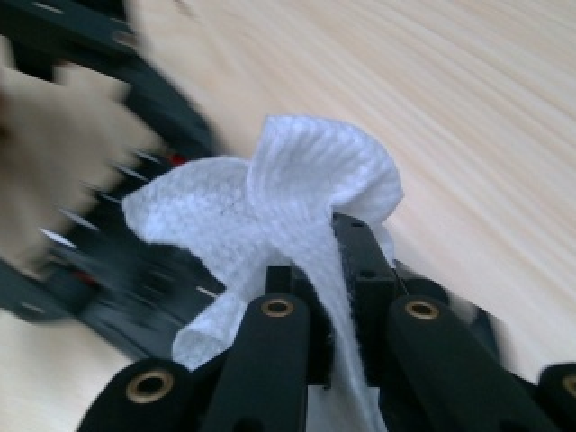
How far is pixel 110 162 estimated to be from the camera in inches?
7.33

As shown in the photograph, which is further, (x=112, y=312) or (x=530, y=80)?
(x=530, y=80)

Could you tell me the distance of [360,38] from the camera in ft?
0.748

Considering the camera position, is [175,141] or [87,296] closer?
[87,296]

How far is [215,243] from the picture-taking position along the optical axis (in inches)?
3.81

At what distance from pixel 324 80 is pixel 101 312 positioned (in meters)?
0.159

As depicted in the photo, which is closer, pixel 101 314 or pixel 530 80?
pixel 101 314

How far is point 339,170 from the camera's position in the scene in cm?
9.6

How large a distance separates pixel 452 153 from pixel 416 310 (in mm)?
132

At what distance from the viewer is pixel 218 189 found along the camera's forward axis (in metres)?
0.101

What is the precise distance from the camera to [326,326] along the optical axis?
0.076 m

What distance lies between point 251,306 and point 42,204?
0.150 metres

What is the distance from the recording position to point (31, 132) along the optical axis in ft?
0.655

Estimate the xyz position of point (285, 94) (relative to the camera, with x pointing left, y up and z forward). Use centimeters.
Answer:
(0.1, 6.4, 20.6)

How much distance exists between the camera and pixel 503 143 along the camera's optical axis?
18.2 cm

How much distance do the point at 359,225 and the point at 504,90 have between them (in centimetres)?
15.6

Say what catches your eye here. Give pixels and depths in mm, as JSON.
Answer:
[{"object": "white wipe", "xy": [267, 216], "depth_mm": 93}]

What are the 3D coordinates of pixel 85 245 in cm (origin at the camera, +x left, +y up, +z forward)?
(6.1, -0.9, 11.7)
